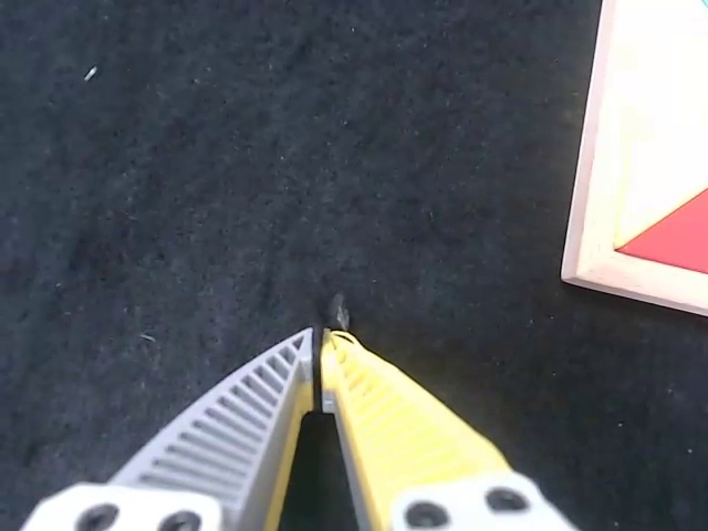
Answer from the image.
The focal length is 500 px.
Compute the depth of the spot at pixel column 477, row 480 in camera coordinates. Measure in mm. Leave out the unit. 74
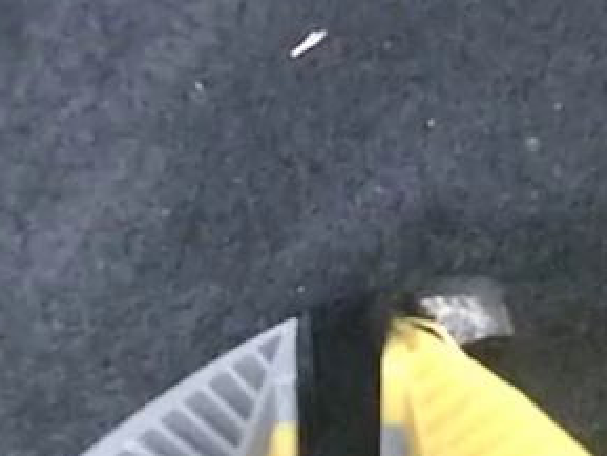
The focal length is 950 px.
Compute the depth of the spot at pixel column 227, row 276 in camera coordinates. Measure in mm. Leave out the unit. 123
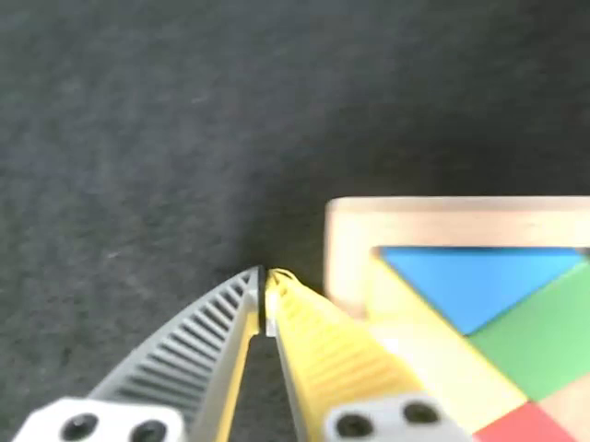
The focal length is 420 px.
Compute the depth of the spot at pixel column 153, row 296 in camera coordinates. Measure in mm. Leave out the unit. 132
